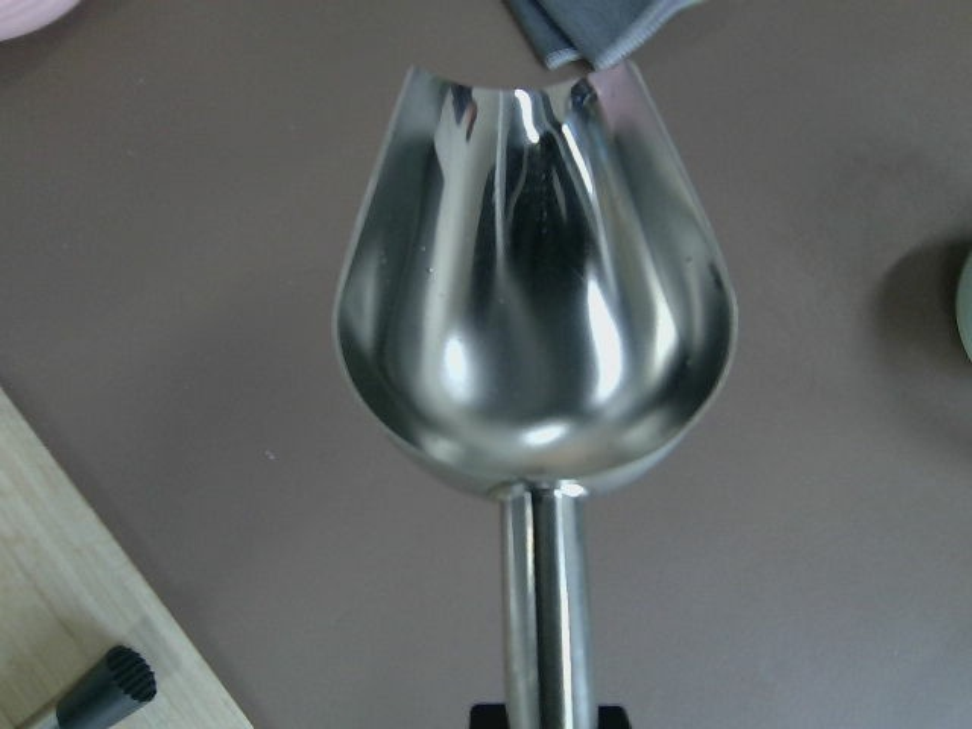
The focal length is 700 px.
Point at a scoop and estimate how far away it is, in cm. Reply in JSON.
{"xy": [535, 318], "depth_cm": 14.3}
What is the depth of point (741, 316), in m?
0.41
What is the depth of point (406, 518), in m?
0.39
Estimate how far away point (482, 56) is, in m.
0.42
